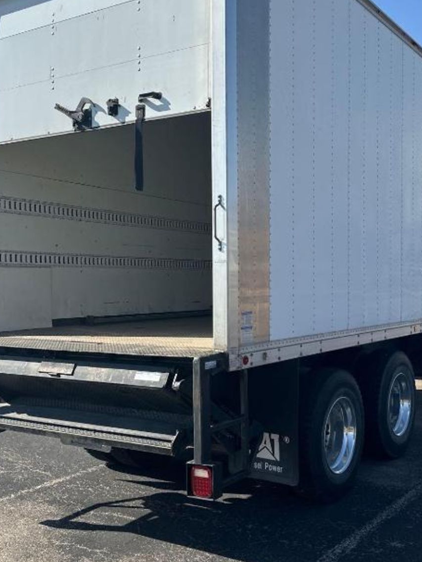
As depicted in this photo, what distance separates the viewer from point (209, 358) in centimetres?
411

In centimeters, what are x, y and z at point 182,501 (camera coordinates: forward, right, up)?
(579, -23, -179)

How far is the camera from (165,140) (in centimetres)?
786

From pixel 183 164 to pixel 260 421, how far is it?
4198 millimetres

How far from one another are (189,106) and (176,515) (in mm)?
3067

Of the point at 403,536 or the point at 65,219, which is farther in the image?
the point at 65,219

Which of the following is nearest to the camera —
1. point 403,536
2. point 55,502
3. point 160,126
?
point 403,536

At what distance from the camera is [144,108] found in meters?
4.74

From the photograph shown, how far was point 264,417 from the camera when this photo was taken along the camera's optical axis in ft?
16.4

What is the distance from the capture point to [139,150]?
15.9ft

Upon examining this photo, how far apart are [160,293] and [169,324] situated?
98 centimetres

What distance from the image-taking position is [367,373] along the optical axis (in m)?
6.41

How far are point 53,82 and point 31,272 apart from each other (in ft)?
5.58

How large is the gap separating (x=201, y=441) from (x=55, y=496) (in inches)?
96.1

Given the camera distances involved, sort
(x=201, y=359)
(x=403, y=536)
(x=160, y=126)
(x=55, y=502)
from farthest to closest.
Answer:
(x=160, y=126) → (x=55, y=502) → (x=403, y=536) → (x=201, y=359)

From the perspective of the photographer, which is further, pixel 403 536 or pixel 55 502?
pixel 55 502

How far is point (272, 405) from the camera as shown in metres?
4.97

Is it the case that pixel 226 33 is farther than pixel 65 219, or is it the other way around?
pixel 65 219

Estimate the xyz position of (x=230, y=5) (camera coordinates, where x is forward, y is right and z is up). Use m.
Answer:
(4.22, 0.12, 1.63)

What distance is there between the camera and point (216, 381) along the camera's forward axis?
453 centimetres

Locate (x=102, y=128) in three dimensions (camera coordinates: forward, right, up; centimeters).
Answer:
(507, -76, 107)

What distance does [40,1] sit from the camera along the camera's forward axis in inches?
215

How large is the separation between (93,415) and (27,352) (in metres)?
0.71
